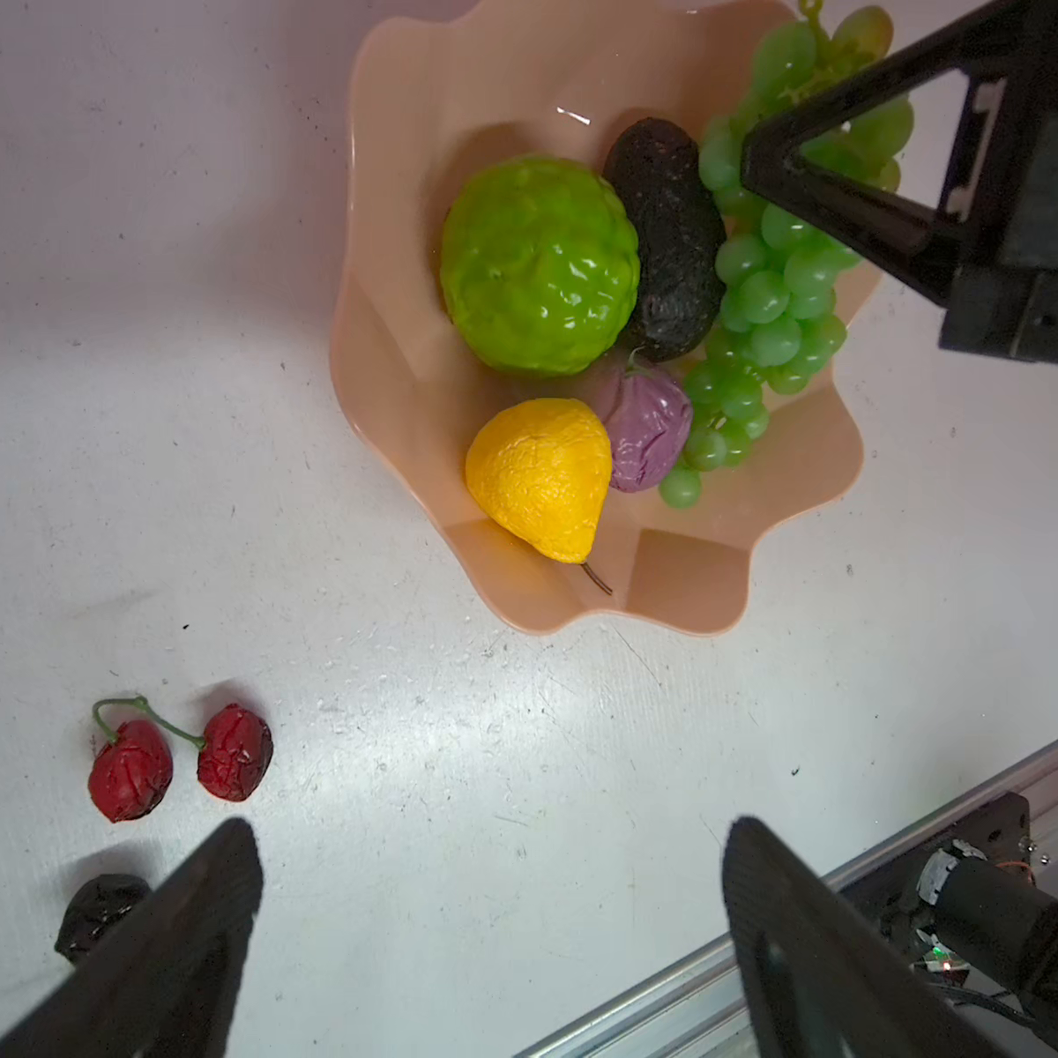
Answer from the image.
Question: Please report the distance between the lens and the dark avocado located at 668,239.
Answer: 23.7 centimeters

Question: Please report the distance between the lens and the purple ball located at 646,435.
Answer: 23.7 centimeters

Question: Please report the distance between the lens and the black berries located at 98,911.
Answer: 21.5 centimeters

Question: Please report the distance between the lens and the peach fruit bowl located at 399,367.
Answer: 22.3 centimeters

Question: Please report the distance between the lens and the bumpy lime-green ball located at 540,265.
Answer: 20.2 centimeters

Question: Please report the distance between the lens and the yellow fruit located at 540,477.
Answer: 21.2 centimeters

